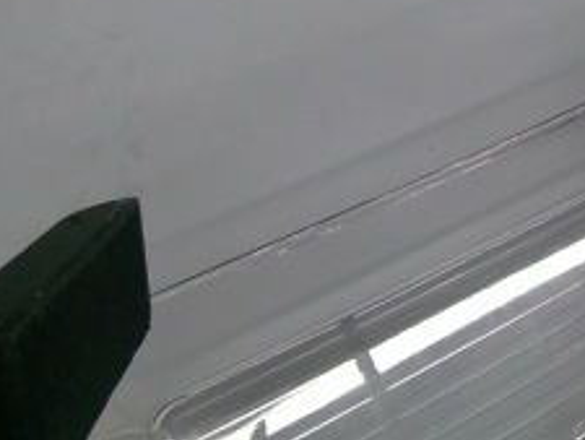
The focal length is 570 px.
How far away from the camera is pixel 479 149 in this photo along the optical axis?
0.236 meters

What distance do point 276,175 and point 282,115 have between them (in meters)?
0.031

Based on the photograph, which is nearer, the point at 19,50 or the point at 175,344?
the point at 175,344

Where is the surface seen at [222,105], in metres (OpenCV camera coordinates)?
(-0.031, -0.051, 0.253)

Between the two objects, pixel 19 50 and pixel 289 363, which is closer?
pixel 289 363

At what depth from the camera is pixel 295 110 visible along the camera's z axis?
25.0 centimetres

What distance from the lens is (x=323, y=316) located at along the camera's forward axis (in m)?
0.206

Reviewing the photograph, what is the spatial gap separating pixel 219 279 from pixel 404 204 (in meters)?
0.078

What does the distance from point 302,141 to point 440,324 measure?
0.312ft

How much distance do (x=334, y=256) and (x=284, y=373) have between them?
0.154ft

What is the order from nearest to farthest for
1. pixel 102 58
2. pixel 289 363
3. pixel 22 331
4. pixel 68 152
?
pixel 22 331 < pixel 289 363 < pixel 68 152 < pixel 102 58

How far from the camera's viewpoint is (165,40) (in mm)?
274

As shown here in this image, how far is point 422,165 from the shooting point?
0.766ft

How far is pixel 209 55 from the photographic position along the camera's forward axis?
0.878ft

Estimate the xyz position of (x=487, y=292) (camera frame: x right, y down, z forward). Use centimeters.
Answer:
(7.2, 2.7, 20.6)

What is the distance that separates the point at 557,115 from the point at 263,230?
14.0 cm

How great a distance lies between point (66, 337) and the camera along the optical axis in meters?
0.075

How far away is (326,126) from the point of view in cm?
24.6

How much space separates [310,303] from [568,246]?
0.335ft

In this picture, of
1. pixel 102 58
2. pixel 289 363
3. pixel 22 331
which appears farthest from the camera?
pixel 102 58

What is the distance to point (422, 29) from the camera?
269 mm

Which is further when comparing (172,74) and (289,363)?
(172,74)

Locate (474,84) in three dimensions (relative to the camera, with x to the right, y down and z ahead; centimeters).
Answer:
(8.4, -6.2, 25.2)
